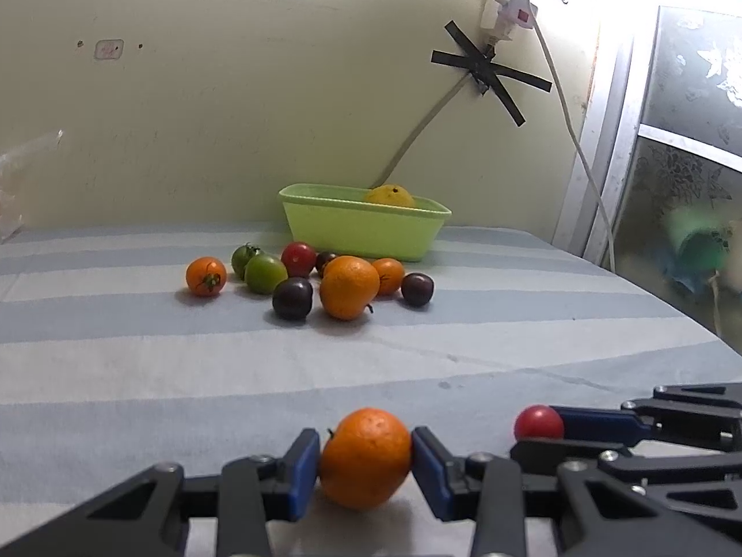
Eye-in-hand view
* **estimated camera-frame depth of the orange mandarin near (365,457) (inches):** 5.2
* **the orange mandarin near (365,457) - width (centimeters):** 2.9
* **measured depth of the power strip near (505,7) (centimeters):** 42.5
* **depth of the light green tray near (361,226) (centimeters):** 39.5
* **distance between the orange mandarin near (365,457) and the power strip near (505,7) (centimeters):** 59.1
